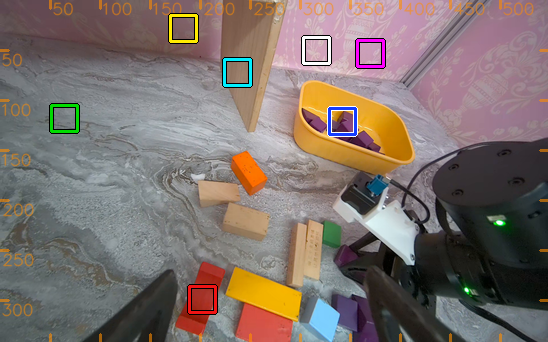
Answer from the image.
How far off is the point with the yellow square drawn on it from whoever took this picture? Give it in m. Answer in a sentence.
The camera is 0.443 m from the point with the yellow square drawn on it.

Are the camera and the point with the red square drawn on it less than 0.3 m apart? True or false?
True

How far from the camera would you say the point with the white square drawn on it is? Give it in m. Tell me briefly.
Looks like 0.569 m.

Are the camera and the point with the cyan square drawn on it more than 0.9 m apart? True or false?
False

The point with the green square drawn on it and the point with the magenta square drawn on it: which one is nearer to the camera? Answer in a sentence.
The point with the green square drawn on it is in front.

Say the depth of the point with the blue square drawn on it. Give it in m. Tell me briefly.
0.442 m, roughly.

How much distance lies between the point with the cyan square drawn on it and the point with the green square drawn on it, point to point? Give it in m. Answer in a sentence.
The distance is about 0.285 m.

